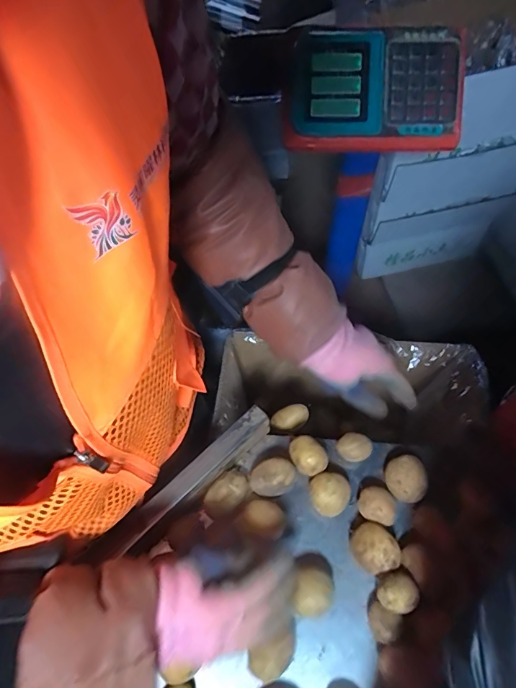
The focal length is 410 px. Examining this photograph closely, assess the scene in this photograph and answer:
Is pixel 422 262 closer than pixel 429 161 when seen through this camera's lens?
No

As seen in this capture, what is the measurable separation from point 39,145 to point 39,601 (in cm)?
30.0

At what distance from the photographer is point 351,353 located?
46.7 cm

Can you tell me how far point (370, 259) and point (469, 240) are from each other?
0.317 meters

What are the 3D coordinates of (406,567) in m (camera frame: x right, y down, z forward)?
(0.159, 0.240, 0.436)

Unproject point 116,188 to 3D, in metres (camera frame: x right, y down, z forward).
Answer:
(-0.065, -0.071, 0.187)

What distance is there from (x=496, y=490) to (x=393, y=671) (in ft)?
0.700

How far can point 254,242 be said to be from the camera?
40.8 cm

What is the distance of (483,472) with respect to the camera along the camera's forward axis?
473mm

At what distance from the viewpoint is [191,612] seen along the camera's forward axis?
12.48 inches

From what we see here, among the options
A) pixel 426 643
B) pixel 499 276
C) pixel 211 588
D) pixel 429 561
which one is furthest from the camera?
pixel 499 276

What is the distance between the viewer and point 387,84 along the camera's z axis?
544mm

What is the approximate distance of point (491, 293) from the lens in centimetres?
127.8

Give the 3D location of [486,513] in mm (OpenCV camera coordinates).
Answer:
(249, 185, 444)

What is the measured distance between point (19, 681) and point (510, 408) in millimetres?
746

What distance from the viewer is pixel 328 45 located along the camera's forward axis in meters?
0.544

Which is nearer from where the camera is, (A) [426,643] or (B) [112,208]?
(B) [112,208]

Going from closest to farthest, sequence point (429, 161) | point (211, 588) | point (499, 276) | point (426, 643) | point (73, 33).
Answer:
point (73, 33), point (211, 588), point (426, 643), point (429, 161), point (499, 276)

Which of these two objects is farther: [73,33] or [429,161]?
[429,161]

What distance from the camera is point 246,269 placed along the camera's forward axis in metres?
0.420

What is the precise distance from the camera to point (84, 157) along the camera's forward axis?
0.175m

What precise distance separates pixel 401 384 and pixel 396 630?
0.822 feet
